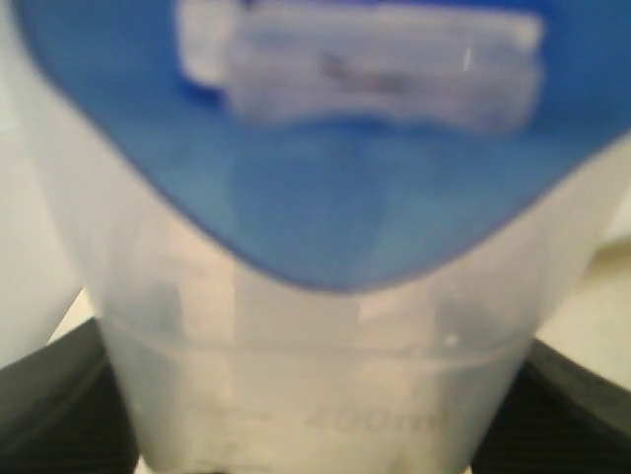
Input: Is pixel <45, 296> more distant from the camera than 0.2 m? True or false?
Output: true
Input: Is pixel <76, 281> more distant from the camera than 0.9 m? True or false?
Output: false
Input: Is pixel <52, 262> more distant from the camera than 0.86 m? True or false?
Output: false
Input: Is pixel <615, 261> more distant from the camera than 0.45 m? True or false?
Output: false
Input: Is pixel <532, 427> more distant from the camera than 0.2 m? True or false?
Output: false
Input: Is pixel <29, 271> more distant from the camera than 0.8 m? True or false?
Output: false
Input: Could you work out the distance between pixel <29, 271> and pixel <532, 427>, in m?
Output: 0.475
